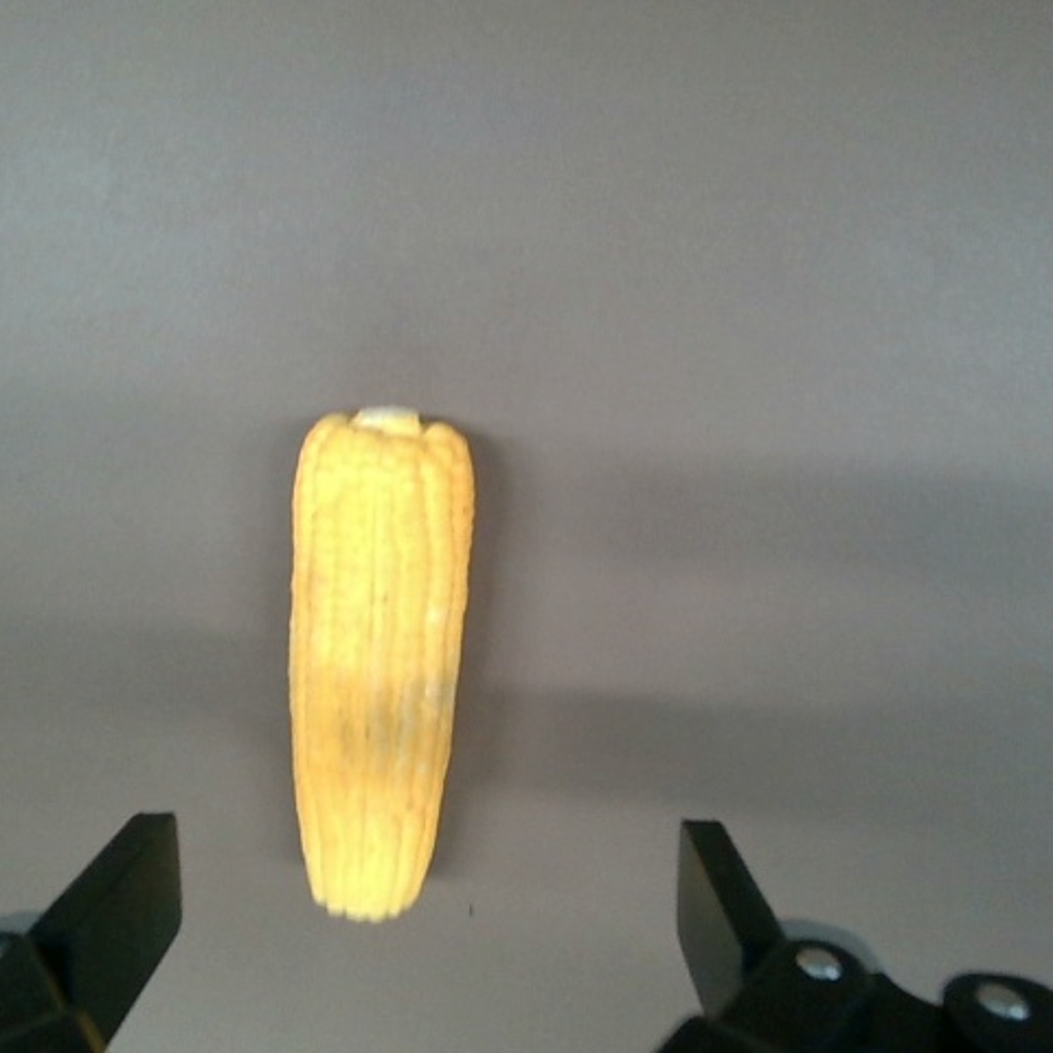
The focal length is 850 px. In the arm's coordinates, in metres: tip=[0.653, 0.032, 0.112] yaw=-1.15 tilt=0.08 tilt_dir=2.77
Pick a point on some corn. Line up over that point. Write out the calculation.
Corn: pixel (380, 661)
Where the gripper would land: (475, 654)
Gap right in the picture ≈ -0.023 m
Gap up in the picture ≈ 0.012 m
Picture right, in the arm's axes = (cos(yaw), sin(yaw)) = (cos(-1.15), sin(-1.15)) = (0.408, -0.913)
Picture up, in the arm's axes = (-sin(yaw), cos(yaw)) = (0.913, 0.408)
Move = gap right × picture right + gap up × picture up = -0.023 × (0.408, -0.913) + 0.012 × (0.913, 0.408) = (0.002, 0.026) m
Target = tip + move = (0.653, 0.032) + (0.002, 0.026) = (0.655, 0.058) m
Length of the move = √(0.002² + 0.026²) = 0.026 m
Lined up before moving (within 0.02 m)? 0.026 ≥ 0.02, so no
